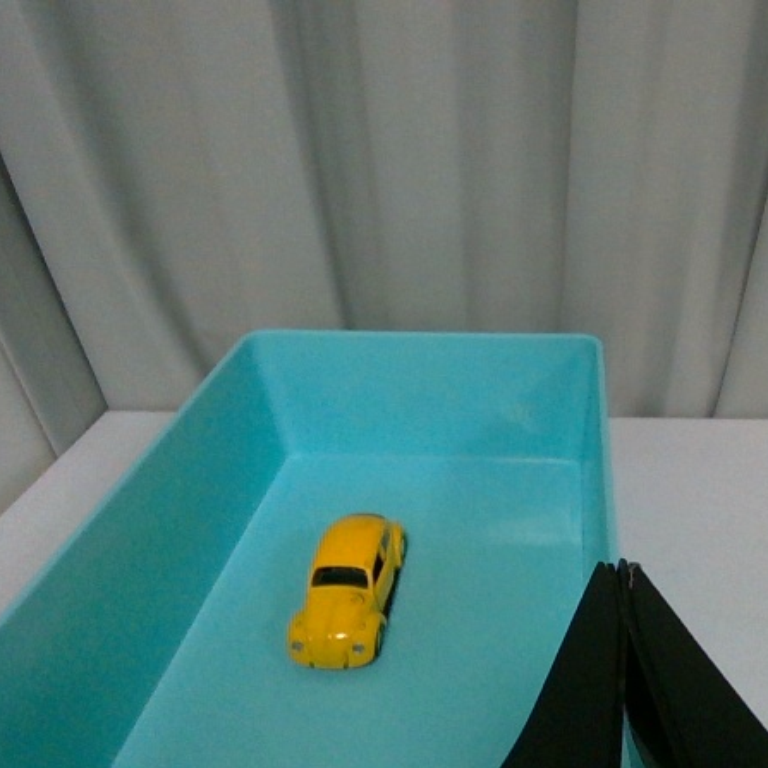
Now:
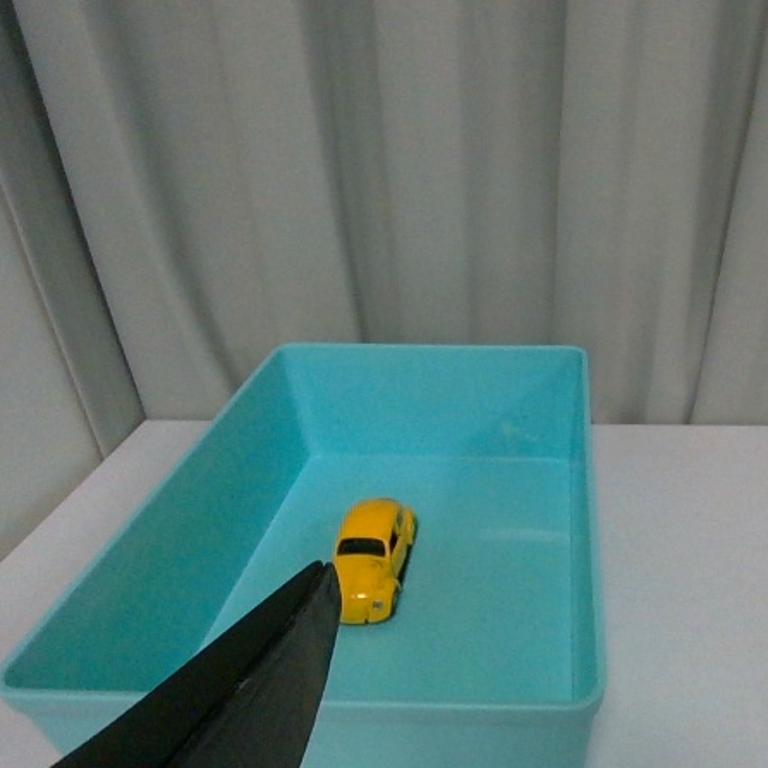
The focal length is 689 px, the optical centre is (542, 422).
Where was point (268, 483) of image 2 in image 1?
[238, 491]
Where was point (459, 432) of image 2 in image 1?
[456, 430]
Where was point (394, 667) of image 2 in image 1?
[380, 718]
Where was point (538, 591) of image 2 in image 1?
[548, 622]
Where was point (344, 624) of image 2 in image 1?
[320, 670]
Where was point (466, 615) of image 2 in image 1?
[464, 652]
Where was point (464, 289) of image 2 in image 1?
[462, 267]
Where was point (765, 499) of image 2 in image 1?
out of view
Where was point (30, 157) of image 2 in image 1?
out of view
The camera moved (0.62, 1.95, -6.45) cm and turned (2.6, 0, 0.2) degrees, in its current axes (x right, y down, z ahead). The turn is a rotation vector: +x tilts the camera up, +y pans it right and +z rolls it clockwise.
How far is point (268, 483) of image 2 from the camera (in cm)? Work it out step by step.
In image 1: (238, 491)
Lens distortion: small
Corrected for the turn = (238, 491) rotated by (-2.6, 0, -0.2) degrees = (237, 524)
Shift in y = 524 − 483 = 41 px
Pixels from centre = 524 − 422 = 102 px
Depth = (focal length × move down − pixels from centre × move ahead) / shift = (689 × 1.95 − 102 × (-6.45)) / 41 = (1343.55 − (-657.9)) / 41 = 2001.45 / 41 = 48.8 cm
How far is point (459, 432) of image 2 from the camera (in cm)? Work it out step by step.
In image 1: (456, 430)
Lens distortion: small
Corrected for the turn = (456, 430) rotated by (-2.6, 0, -0.2) degrees = (456, 462)
Shift in y = 462 − 432 = 30 px
Pixels from centre = 462 − 422 = 40 px
Depth = (focal length × move down − pixels from centre × move ahead) / shift = (689 × 1.95 − 40 × (-6.45)) / 30 = (1343.55 − (-258)) / 30 = 1601.55 / 30 = 53.4 cm
